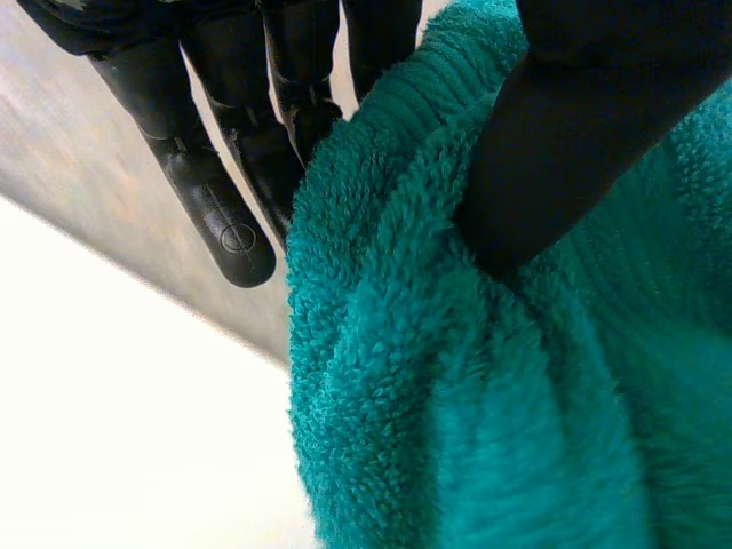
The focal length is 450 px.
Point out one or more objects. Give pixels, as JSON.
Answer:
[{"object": "teal towel", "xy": [458, 400]}]

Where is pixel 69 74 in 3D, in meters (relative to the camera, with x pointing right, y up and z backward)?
(-0.340, 0.233, -0.508)

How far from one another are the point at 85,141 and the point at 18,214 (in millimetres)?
121

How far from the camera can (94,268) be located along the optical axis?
20.87 inches

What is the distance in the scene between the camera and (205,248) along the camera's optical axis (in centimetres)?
53.2

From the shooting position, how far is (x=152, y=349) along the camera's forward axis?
1.648 ft

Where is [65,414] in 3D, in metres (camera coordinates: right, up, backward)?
(-0.306, -0.139, -0.452)

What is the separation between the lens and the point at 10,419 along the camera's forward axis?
450 mm

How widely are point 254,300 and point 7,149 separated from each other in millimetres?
343

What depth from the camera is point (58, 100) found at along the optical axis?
1.687 ft

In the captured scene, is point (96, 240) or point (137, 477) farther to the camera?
point (96, 240)

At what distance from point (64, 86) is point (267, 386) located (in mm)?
416

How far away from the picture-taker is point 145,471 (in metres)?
0.453

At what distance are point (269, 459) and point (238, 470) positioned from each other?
0.110 ft

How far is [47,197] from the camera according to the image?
0.535 meters

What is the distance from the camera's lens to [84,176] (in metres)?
0.527
